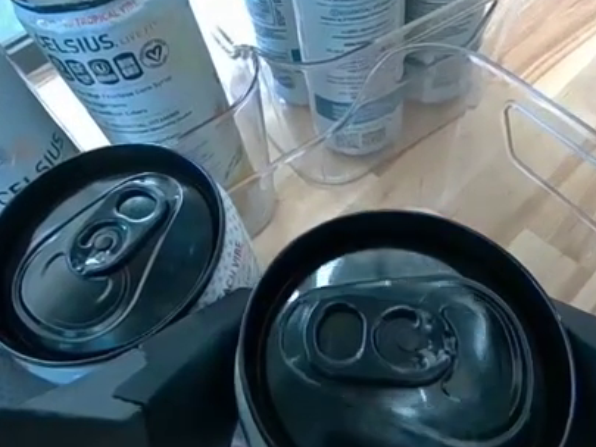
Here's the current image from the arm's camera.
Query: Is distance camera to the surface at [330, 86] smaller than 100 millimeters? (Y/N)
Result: N.
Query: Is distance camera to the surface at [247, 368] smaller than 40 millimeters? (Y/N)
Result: N.
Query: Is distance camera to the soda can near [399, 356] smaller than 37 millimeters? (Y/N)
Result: N.
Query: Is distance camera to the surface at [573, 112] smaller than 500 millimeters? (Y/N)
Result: Y.
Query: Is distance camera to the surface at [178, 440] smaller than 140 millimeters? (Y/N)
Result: Y.
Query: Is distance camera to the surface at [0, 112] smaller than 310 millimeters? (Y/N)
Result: Y.
